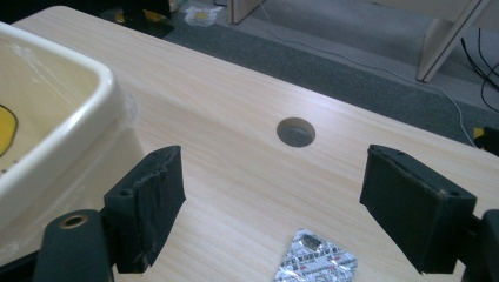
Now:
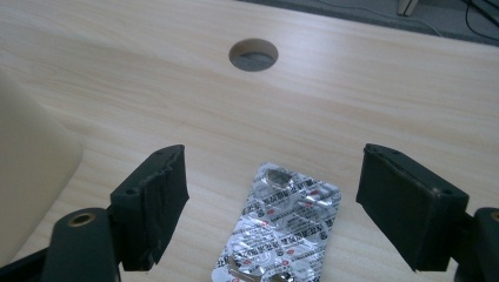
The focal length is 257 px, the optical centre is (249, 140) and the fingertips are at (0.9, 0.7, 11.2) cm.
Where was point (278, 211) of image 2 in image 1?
[309, 268]
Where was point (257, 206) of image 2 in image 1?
[293, 261]
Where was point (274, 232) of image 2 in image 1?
out of view
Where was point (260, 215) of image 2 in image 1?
[295, 269]
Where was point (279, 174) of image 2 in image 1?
[312, 239]
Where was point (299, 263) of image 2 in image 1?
out of view
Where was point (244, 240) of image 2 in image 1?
out of view
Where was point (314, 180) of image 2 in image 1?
[338, 248]
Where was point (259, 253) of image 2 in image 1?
out of view
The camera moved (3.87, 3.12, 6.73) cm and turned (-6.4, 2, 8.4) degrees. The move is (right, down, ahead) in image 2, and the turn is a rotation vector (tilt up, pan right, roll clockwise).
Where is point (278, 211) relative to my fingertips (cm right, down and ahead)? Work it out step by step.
Match in image 1: (309, 268)
Lens distortion: small
Without the rotation = (309, 268) rotated by (6.4, -2, -8.4) degrees = (312, 224)
Parallax in x = 312 - 278 = 34 px
Pixels from centre = 312 - 249 = 63 px
Depth = (focal length * move right - pixels from centre * move ahead) / parallax = (257 * 3.87 - 63 * 6.73) / 34 = (994.59 - 423.99) / 34 = 570.6 / 34 = 16.8 cm
Right of the camera = (x - centre x) * depth / focal length = (278 - 249) * 16.8 / 257 = 1.9 cm
Down from the camera = (y - centre y) * depth / focal length = (211 - 140) * 16.8 / 257 = 4.6 cm
From the fingertips = (right, down, depth) - fingertips = (1.9, 4.6, 16.8) - (0.9, 0.7, 11.2) = (1.0, 3.9, 5.6) cm
Between the fingers? no
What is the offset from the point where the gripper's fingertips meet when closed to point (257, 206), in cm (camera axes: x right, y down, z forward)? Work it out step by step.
Match in image 1: (293, 261)
Lens distortion: small
Without the rotation = (293, 261) rotated by (6.4, -2, -8.4) degrees = (296, 220)
Parallax in x = 296 - 257 = 39 px
Pixels from centre = 296 - 249 = 47 px
Depth = (focal length * move right - pixels from centre * move ahead) / parallax = (257 * 3.87 - 47 * 6.73) / 39 = (994.59 - 316.31) / 39 = 678.28 / 39 = 17.4 cm
Right of the camera = (x - centre x) * depth / focal length = (257 - 249) * 17.4 / 257 = 0.5 cm
Down from the camera = (y - centre y) * depth / focal length = (206 - 140) * 17.4 / 257 = 4.5 cm
From the fingertips = (right, down, depth) - fingertips = (0.5, 4.5, 17.4) - (0.9, 0.7, 11.2) = (-0.4, 3.8, 6.2) cm
Between the fingers? no
